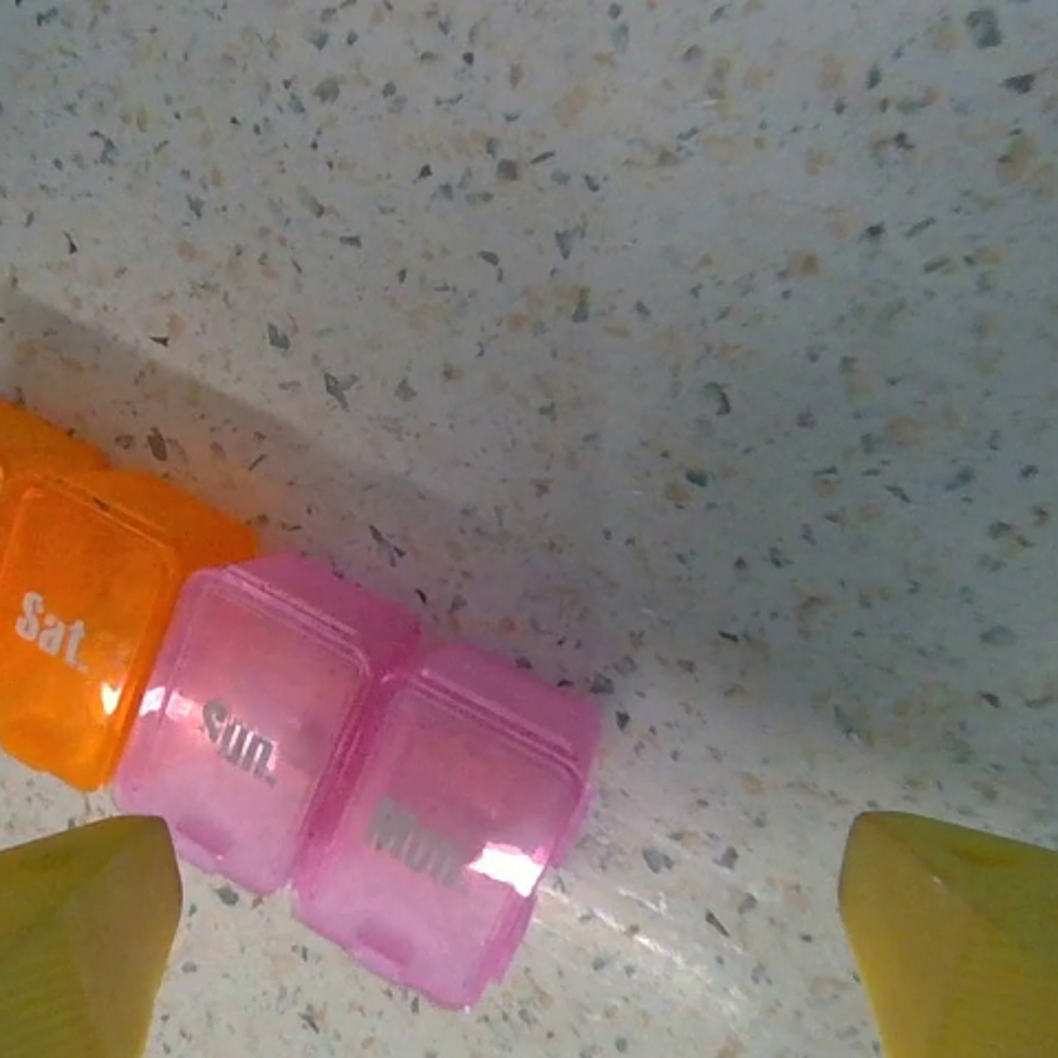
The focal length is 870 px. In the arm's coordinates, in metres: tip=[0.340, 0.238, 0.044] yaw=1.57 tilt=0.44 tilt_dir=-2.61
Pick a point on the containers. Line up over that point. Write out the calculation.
Containers: pixel (437, 827)
Where the gripper would land: (524, 824)
Gap right in the image ≈ -0.011 m
Gap up in the image ≈ -0.001 m
Image right, in the arm's axes = (cos(yaw), sin(yaw)) = (cos(1.57), sin(1.57)) = (0.001, 1.000)
Image up, in the arm's axes = (-sin(yaw), cos(yaw)) = (-1.000, 0.001)
Move = gap right · image right + gap up · image up = -0.011 · (0.001, 1.000) + (-0.001) · (-1.000, 0.001) = (0.001, -0.011) m
New position = tip + move = (0.340, 0.238) + (0.001, -0.011) = (0.341, 0.227) m
Distance to move = √(0.001² + (-0.011)²) = 0.011 m
Lined up before the move (within 0.02 m)? 0.011 < 0.02, so yes
